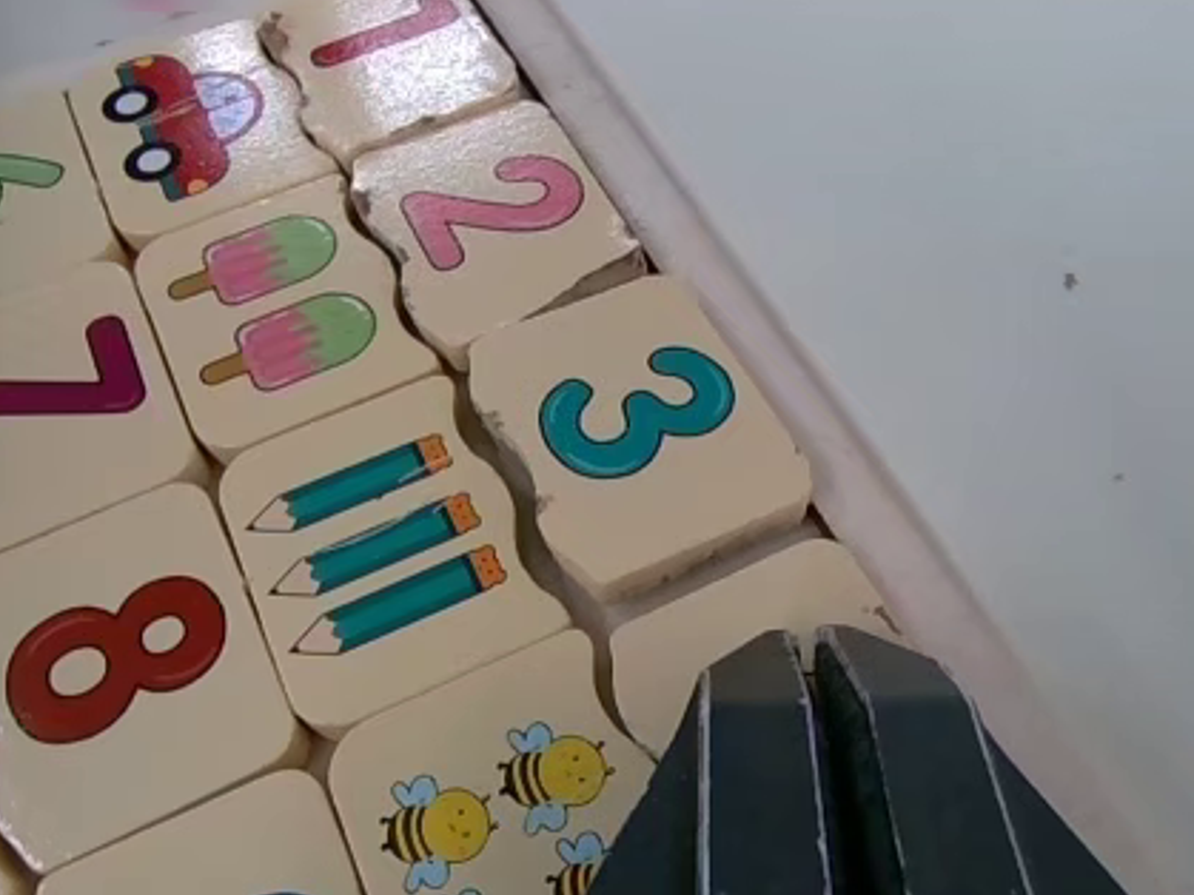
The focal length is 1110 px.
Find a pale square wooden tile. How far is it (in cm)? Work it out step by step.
Location: (656, 454)
Edge pixels: (533, 484), (749, 374)
Apparent size = √((749 - 533)² + (484 - 374)²) = 242 px
Physical size ≈ 2.6 cm
Distance = focal length · physical size / apparent size = 1110 · 2.6 / 242 = 11.9 cm
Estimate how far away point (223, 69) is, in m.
0.15
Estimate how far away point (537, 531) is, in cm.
11.2
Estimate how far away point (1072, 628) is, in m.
0.11
